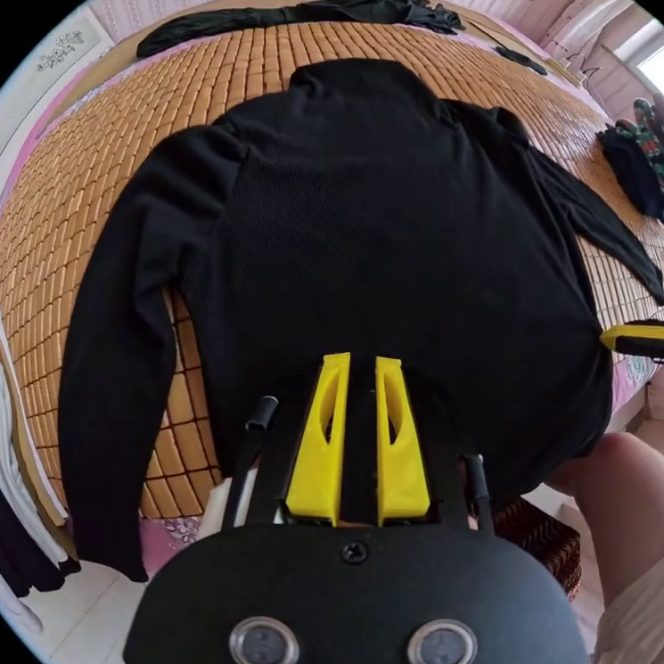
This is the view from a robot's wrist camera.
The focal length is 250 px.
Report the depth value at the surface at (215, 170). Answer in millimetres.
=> Estimated at 217 millimetres.
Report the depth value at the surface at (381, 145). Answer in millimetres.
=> Estimated at 261 millimetres.
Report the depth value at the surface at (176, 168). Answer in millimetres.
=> Estimated at 213 millimetres.
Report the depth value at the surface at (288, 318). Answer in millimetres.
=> Estimated at 220 millimetres.
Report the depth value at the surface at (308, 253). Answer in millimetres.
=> Estimated at 228 millimetres.
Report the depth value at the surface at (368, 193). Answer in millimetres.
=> Estimated at 244 millimetres.
